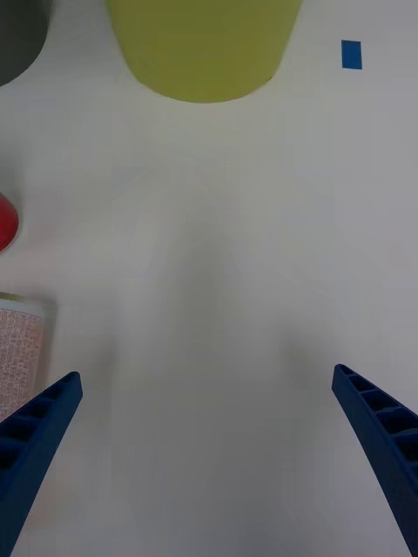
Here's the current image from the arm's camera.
> Which sits further from the lens, the light green bin located at (x=205, y=43) or the tall white-pink can located at (x=17, y=348)?
light green bin
> What's the z-distance of the spot at pixel (x=344, y=512) from the camera, in cm? Leave out the unit.
20.3
> Please report the distance between the lens and the spot at pixel (x=313, y=505). Report lengths in cm. Leave out the unit.
20.4
> If you stretched a string from the light green bin located at (x=205, y=43) straight to the tall white-pink can located at (x=17, y=348), how long would it be, in cm? Leave out the unit.
24.4
> Which one's nearer, the spot at pixel (x=19, y=167) or the spot at pixel (x=401, y=62)?
spot at pixel (x=19, y=167)
> What is the direct line distance between the spot at pixel (x=59, y=142) and the spot at pixel (x=344, y=512), in cm? Leave out the unit.
33.9
> The spot at pixel (x=59, y=142) or the spot at pixel (x=273, y=489): which one is farther away from the camera?
spot at pixel (x=59, y=142)
